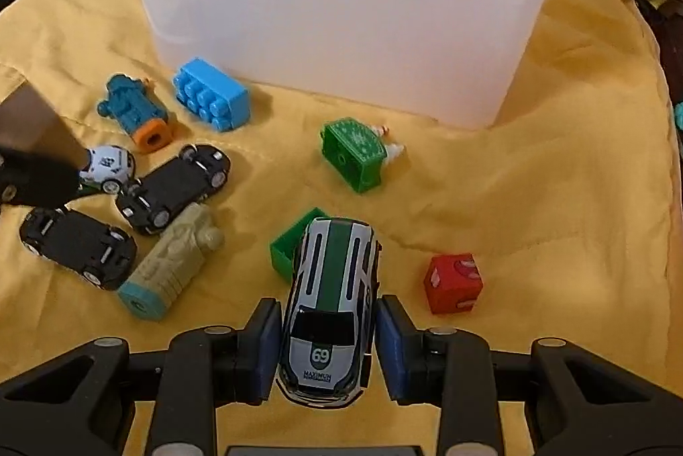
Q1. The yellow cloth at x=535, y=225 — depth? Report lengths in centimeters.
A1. Approx. 23.6 centimeters.

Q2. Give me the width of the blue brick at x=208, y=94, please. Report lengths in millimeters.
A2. Approx. 31 millimeters.

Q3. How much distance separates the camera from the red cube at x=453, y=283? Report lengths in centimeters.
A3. Approx. 20.8 centimeters.

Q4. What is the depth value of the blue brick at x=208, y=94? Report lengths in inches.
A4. Approx. 10.9 inches.

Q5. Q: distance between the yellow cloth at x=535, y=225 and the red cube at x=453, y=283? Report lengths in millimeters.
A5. Approx. 62 millimeters.

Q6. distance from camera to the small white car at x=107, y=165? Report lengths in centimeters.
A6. Approx. 25.1 centimeters.

